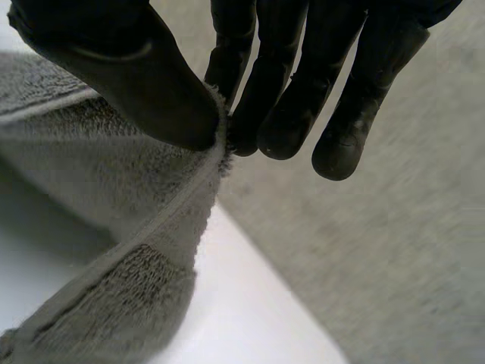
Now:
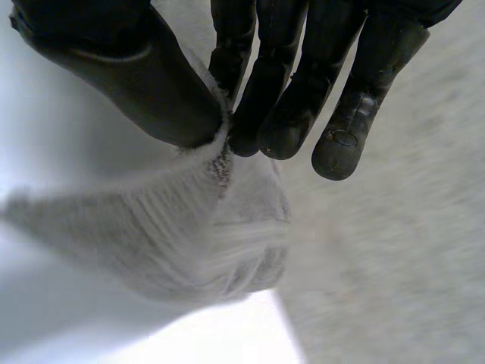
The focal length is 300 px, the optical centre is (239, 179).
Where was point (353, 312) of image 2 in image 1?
[336, 259]
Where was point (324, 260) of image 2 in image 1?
[301, 224]
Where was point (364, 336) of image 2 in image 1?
[350, 276]
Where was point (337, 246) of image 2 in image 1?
[308, 209]
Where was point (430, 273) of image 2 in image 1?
[385, 207]
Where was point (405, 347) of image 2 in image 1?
[384, 274]
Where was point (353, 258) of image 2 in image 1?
[323, 215]
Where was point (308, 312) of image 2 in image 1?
[300, 273]
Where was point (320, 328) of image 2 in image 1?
[314, 282]
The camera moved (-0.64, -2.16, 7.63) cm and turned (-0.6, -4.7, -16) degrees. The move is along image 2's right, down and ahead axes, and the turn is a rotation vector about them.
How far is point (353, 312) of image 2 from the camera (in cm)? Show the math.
In image 1: (336, 259)
Lens distortion: small
Corrected for the turn = (336, 259) rotated by (0.6, 4.7, 16) degrees = (337, 285)
Parallax in y = 285 − 312 = -27 px
Pixels from centre = 285 − 179 = 106 px
Depth = (focal length × move down − pixels from centre × move ahead) / parallax = (300 × (-2.16) − 106 × 7.63) / (-27) = (-648 − 808.78) / (-27) = -1456.78 / (-27) = 54.0 cm
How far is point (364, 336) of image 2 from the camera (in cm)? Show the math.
In image 1: (350, 276)
Lens distortion: small
Corrected for the turn = (350, 276) rotated by (0.6, 4.7, 16) degrees = (346, 306)
Parallax in y = 306 − 336 = -30 px
Pixels from centre = 306 − 179 = 127 px
Depth = (focal length × move down − pixels from centre × move ahead) / parallax = (300 × (-2.16) − 127 × 7.63) / (-30) = (-648 − 969.01) / (-30) = -1617.01 / (-30) = 53.9 cm
